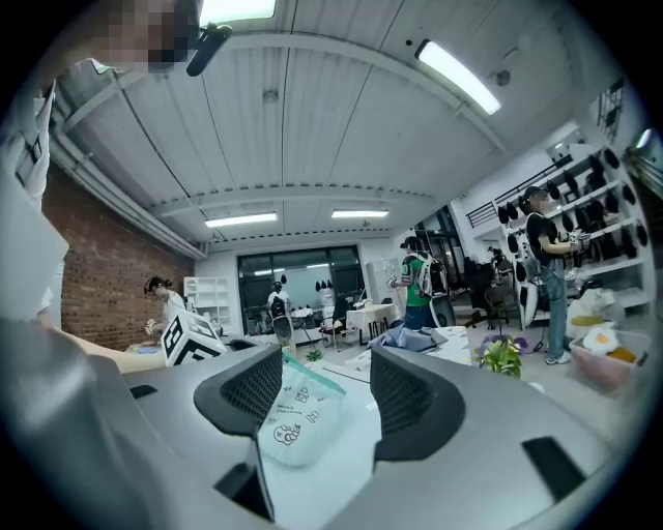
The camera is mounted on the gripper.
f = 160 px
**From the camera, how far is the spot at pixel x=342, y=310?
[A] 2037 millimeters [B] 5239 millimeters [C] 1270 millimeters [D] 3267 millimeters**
[D]

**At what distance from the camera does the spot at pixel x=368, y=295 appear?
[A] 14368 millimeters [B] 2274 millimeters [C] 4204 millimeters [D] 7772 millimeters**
[C]

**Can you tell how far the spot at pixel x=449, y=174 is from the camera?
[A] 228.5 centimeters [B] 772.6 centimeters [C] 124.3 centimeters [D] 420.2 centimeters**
[A]

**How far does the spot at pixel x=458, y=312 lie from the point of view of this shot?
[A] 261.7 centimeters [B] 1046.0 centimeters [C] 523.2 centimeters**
[A]

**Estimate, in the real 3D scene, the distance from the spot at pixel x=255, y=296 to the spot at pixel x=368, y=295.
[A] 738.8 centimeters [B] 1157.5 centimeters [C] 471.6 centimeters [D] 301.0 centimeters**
[D]

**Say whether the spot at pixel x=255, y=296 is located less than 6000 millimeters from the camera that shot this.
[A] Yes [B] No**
[A]

